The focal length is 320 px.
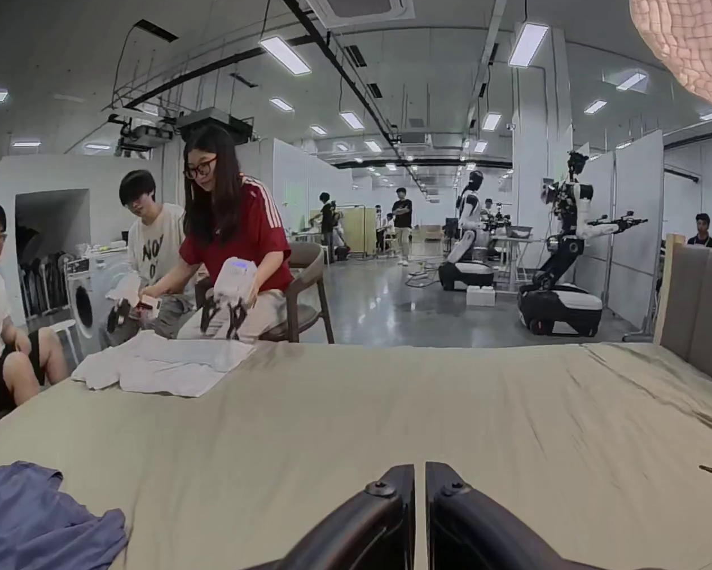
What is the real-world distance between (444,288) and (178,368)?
11.723 ft

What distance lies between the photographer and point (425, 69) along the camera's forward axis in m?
5.82

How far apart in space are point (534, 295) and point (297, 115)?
23.125 ft

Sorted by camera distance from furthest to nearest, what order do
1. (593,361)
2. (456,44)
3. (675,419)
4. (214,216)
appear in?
1. (456,44)
2. (214,216)
3. (593,361)
4. (675,419)

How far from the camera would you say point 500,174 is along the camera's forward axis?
6.32 m

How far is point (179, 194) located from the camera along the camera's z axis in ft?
21.83

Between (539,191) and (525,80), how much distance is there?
2.20 meters

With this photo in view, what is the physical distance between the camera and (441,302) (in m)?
3.42

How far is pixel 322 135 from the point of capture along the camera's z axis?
7.51m

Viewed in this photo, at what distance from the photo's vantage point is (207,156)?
108.6cm

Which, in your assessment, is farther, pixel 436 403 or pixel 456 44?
pixel 456 44

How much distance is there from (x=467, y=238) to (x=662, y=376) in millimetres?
3408

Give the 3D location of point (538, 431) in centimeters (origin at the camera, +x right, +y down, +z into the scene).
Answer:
(30.8, 25.1, 44.7)

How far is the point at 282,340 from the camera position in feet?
4.14

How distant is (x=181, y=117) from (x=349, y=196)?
4.34 meters

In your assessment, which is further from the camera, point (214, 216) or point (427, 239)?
point (427, 239)

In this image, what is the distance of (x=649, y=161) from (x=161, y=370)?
327.8 centimetres

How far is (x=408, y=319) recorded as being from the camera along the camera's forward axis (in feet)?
9.76

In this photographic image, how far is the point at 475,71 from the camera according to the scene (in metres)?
5.49

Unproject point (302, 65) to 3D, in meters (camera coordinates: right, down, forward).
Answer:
(-0.952, -3.263, 4.146)

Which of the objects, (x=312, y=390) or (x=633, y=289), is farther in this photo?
(x=633, y=289)

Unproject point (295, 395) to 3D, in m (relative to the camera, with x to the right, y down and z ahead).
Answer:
(-0.138, 0.233, 0.666)

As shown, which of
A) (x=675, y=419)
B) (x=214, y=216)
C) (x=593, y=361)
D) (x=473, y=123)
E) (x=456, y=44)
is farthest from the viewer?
(x=473, y=123)
